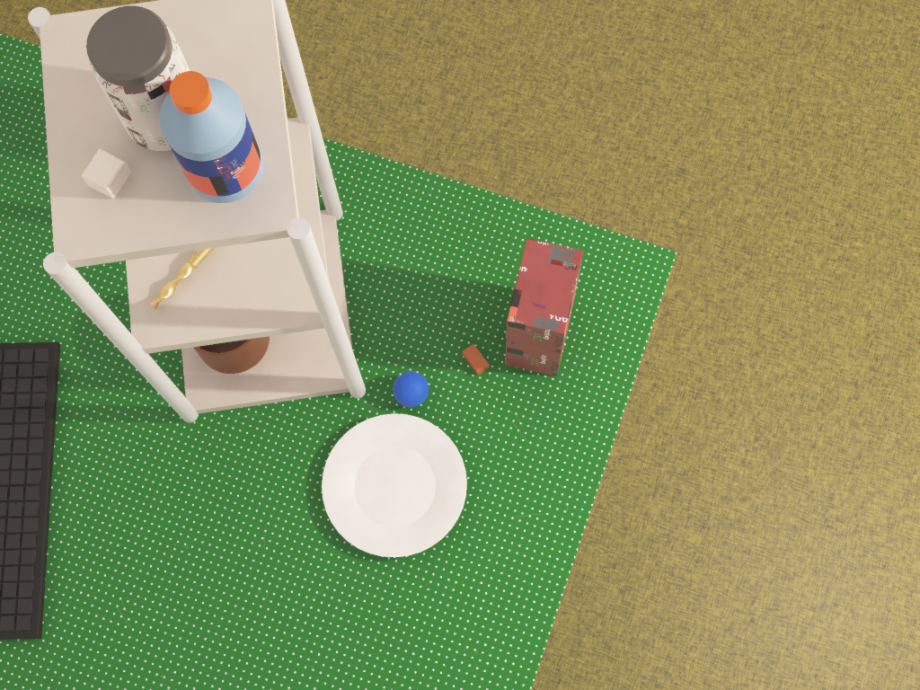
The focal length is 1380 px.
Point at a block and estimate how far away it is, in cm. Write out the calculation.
Position in the image: (106, 173)
Edge pixels: (90, 162), (122, 183)
Span in pixels = sqrt((122 - 90)^2 + (183 - 162)^2) = 38 px
Real span: about 3.1 cm
Depth = focal length * real span / span in pixels = 1380 * 3.1 / 38 = 112.6 cm
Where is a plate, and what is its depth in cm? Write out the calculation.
Position in the image: (393, 485)
Edge pixels: (343, 536), (445, 434)
Span in pixels = sqrt((445 - 343)^2 + (536 - 434)^2) = 144 px
Real span: about 17.0 cm
Depth = focal length * real span / span in pixels = 1380 * 17.0 / 144 = 162.9 cm
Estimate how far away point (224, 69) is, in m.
1.207
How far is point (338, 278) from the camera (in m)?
1.710
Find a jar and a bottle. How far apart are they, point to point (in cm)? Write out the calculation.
Jar: pixel (136, 68), depth: about 106.2 cm
Bottle: pixel (211, 137), depth: about 106.8 cm
Difference in the image plane: about 7.7 cm
Depth difference = 106.8 - 106.2 = 0.6 cm
Total distance = sqrt(difference in the image plane^2 + depth difference^2) = sqrt(7.7^2 + 0.6^2) = 7.7 cm
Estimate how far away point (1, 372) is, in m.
1.687
